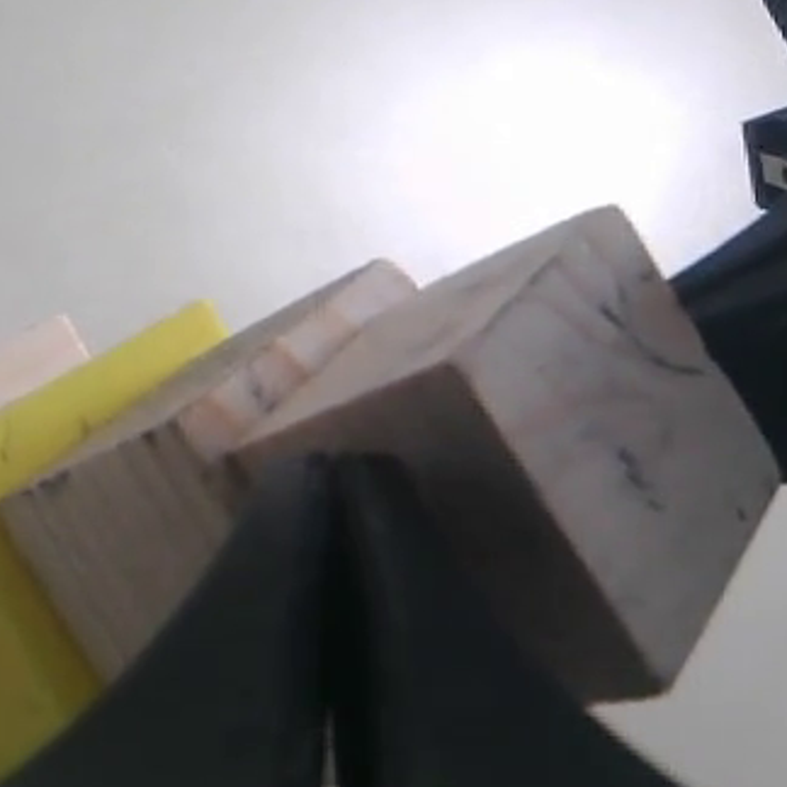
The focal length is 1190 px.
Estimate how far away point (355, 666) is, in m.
0.091
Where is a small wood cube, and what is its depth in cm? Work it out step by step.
Position in the image: (122, 528)
Opposite edges: (51, 598), (386, 263)
Size in pixels = √((386 - 51)² + (598 - 263)²) = 474 px
Actual size ≈ 6.5 cm
Distance from the camera = focal length × actual size / size in pixels = 1190 × 6.5 / 474 = 16.3 cm
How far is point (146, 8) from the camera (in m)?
0.428
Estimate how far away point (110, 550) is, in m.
0.154
